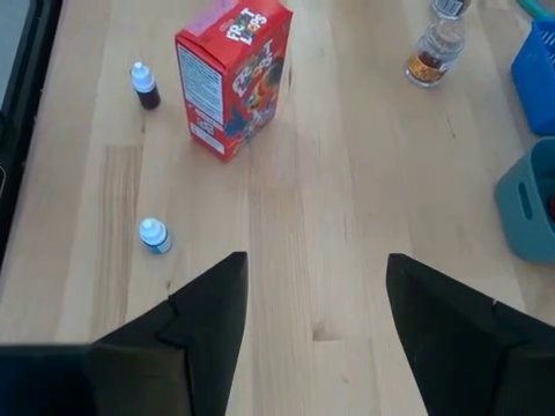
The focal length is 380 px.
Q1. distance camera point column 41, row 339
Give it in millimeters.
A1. 274 millimetres

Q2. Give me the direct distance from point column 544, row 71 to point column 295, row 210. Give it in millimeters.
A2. 281 millimetres

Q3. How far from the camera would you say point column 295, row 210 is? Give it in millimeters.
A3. 329 millimetres

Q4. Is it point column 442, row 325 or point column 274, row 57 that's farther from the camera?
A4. point column 274, row 57

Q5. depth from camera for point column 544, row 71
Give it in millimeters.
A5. 356 millimetres

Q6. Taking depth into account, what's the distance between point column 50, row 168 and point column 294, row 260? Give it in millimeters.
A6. 222 millimetres

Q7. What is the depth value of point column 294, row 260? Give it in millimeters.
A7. 313 millimetres

